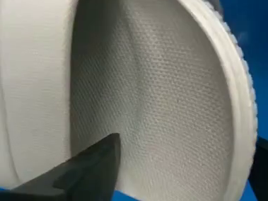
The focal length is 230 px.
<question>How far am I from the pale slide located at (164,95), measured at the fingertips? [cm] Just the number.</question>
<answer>2.7</answer>
